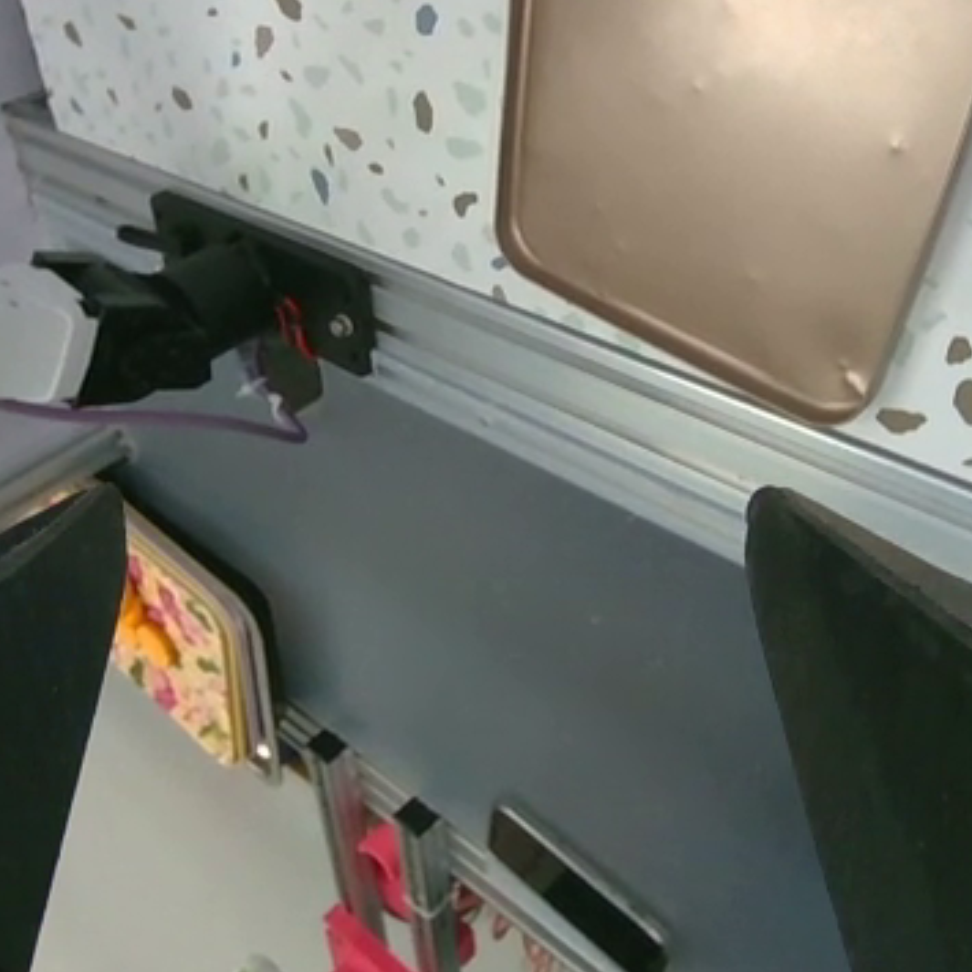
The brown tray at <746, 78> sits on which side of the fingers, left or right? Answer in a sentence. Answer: The brown tray at <746, 78> lies to the gripper's right.
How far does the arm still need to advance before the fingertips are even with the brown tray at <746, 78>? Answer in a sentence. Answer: Moving straight along its axis, the tool tip reaches the level of the brown tray at <746, 78> after 9.9 in.
